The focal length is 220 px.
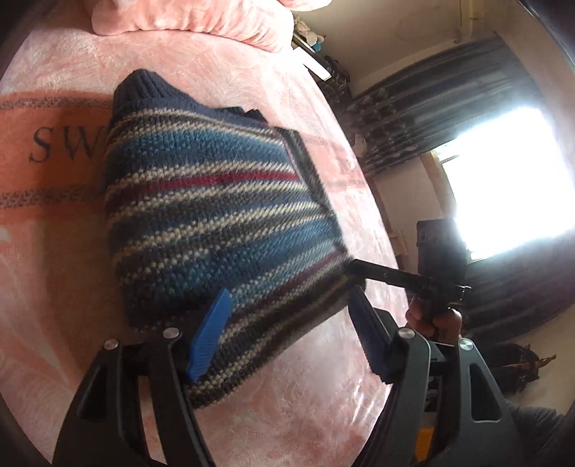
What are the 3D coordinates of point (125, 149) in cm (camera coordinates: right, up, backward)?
(-10.1, 5.3, -10.1)

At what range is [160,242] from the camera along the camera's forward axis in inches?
4.26

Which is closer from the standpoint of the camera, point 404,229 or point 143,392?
point 143,392

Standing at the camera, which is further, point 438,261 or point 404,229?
point 404,229

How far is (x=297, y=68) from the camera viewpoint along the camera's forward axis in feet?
2.060

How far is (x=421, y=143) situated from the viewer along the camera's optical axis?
178.9 centimetres

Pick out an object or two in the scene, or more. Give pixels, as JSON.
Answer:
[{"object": "pillows", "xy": [187, 18]}]

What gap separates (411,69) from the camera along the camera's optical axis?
63.69 inches

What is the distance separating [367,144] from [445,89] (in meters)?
1.157

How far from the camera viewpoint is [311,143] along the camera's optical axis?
1.418ft

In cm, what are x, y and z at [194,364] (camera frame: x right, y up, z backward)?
(-3.6, -4.9, -6.8)

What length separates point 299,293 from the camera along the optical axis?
19.4cm

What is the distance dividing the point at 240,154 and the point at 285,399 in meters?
0.230

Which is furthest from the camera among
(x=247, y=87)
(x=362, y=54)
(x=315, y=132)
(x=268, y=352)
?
(x=362, y=54)

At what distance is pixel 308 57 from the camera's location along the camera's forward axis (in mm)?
1012

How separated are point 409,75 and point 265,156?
257.5cm

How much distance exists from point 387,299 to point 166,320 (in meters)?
0.514

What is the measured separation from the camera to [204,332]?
0.280 ft
